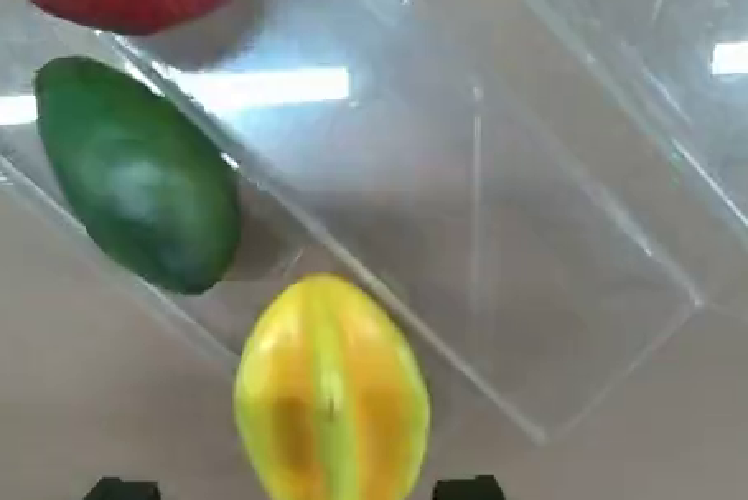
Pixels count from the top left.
Q1. What width must the gripper clear to close on the smooth dark-green oval fruit?
Options: 7.4 cm | 5.2 cm
A1. 5.2 cm

Q2. What's the biggest dimension of the smooth dark-green oval fruit?
Options: 17.2 cm | 9.7 cm
A2. 9.7 cm

Q3. If I'm looking through this camera, how far away is the smooth dark-green oval fruit?
Options: 30.9 cm | 14.8 cm | 21.4 cm
A3. 21.4 cm

